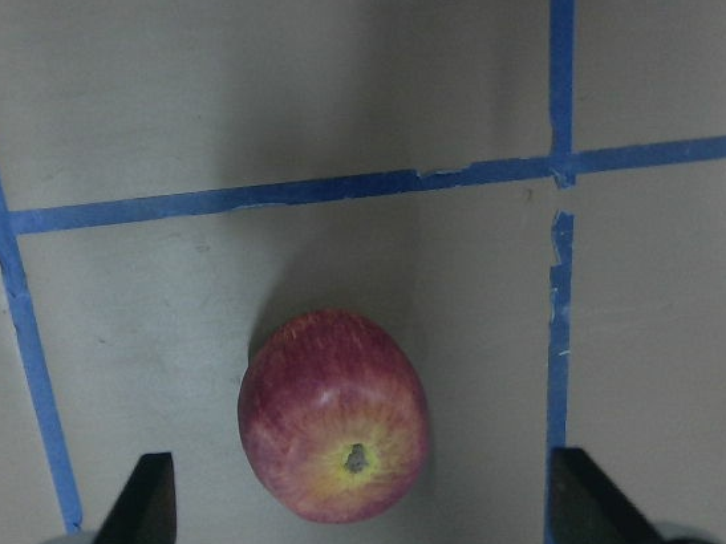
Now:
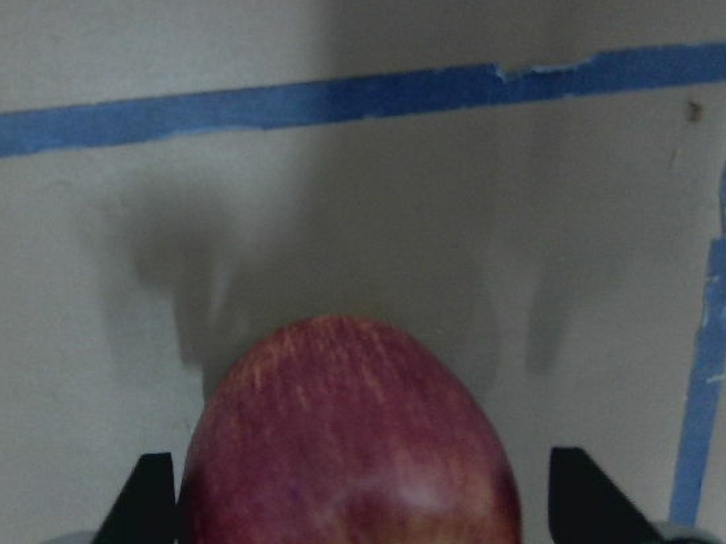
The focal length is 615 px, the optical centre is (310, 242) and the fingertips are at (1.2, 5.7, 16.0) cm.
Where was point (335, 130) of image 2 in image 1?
[327, 205]
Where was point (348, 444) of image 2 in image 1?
[342, 364]
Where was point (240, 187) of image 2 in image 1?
[276, 236]
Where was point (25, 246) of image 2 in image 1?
[151, 269]
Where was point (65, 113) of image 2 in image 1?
[180, 197]
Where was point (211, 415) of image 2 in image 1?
[265, 353]
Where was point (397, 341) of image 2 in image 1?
[370, 324]
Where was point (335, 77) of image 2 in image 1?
[327, 177]
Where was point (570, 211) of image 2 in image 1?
[463, 250]
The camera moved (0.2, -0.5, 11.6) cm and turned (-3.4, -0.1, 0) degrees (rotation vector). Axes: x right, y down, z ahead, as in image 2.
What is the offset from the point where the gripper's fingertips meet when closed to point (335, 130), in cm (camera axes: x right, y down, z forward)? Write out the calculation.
In image 1: (327, 205)
Lens distortion: small
Corrected for the turn = (327, 205) rotated by (3.4, 0.1, 0) degrees = (328, 168)
Parallax in y = 168 - 130 = 38 px
Pixels from centre = 168 - 242 = -74 px
Depth = (focal length * move down - pixels from centre * move ahead) / parallax = (615 * (-0.5) - (-74) * 11.6) / 38 = (-307.5 - (-858.4)) / 38 = 550.9 / 38 = 14.5 cm
Right of the camera = (x - centre x) * depth / focal length = (335 - 310) * 14.5 / 615 = 0.6 cm
Down from the camera = (y - centre y) * depth / focal length = (130 - 242) * 14.5 / 615 = -2.6 cm
Offset = (right, down, depth) - fingertips = (0.6, -2.6, 14.5) - (1.2, 5.7, 16.0) = (-0.6, -8.3, -1.5) cm
Between the fingers? no
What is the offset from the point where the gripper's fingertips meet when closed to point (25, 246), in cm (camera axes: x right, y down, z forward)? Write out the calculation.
In image 1: (151, 269)
Lens distortion: small
Corrected for the turn = (151, 269) rotated by (3.4, 0.1, 0) degrees = (152, 232)
Parallax in x = 152 - 25 = 127 px
Pixels from centre = 152 - 310 = -158 px
Depth = (focal length * move right - pixels from centre * move ahead) / parallax = (615 * 0.2 - (-158) * 11.6) / 127 = (123 - (-1832.8)) / 127 = 1955.8 / 127 = 15.4 cm
Right of the camera = (x - centre x) * depth / focal length = (25 - 310) * 15.4 / 615 = -7.1 cm
Down from the camera = (y - centre y) * depth / focal length = (246 - 242) * 15.4 / 615 = 0.1 cm
Offset = (right, down, depth) - fingertips = (-7.1, 0.1, 15.4) - (1.2, 5.7, 16.0) = (-8.3, -5.6, -0.6) cm
Between the fingers? no
